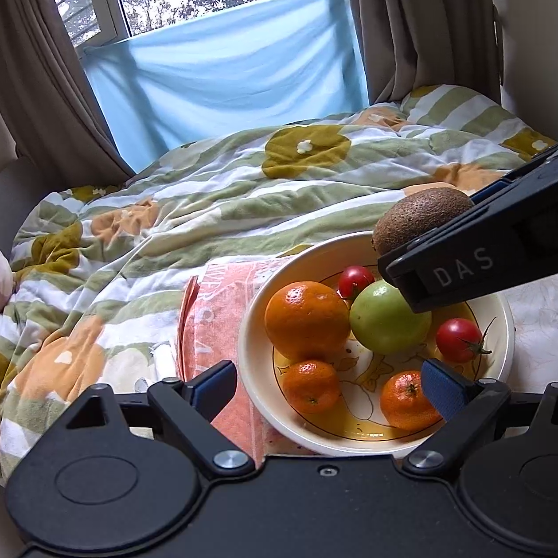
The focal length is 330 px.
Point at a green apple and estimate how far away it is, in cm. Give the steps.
Position in the image: (384, 322)
Edge pixels: (355, 299), (418, 344)
Size in the image = sqrt((418 - 355)**2 + (344 - 299)**2) = 77 px
True size ~ 5.2 cm
Distance from the camera = focal length * true size / size in the image = 330 * 5.2 / 77 = 22.3 cm
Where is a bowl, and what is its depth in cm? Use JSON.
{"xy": [354, 427], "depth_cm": 20.7}
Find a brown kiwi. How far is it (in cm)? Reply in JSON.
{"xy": [423, 210], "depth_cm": 16.1}
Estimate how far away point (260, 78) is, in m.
1.191
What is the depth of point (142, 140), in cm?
124.3
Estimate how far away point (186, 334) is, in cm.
28.1
